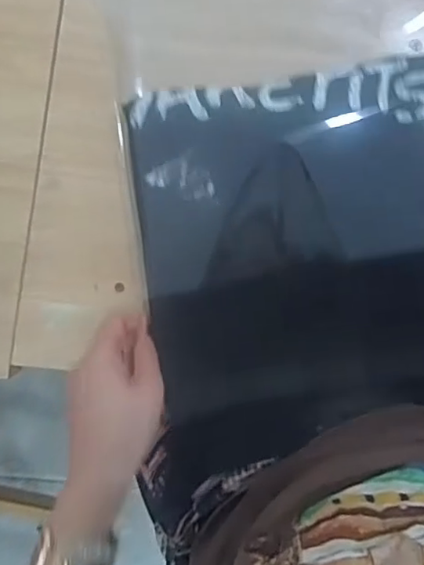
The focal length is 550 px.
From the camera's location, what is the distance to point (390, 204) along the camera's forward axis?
449 mm

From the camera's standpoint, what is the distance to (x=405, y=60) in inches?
16.57

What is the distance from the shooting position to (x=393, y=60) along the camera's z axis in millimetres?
423

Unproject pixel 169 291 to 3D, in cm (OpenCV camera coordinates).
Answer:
(-3.1, 0.2, 46.4)

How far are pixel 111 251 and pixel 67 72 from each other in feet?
0.52

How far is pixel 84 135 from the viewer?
479mm

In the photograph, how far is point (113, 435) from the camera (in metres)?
0.41

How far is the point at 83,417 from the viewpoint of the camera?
16.95 inches

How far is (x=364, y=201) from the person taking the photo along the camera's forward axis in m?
0.45

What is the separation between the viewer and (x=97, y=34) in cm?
45.8

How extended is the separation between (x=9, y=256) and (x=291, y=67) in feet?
0.94

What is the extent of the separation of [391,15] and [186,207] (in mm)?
247

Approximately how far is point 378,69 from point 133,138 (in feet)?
0.70

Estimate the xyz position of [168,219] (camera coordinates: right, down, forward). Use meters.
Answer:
(-0.033, -0.056, 0.460)

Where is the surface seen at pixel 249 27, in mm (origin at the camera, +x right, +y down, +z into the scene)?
(32, -225, 449)

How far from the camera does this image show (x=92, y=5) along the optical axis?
1.492 feet
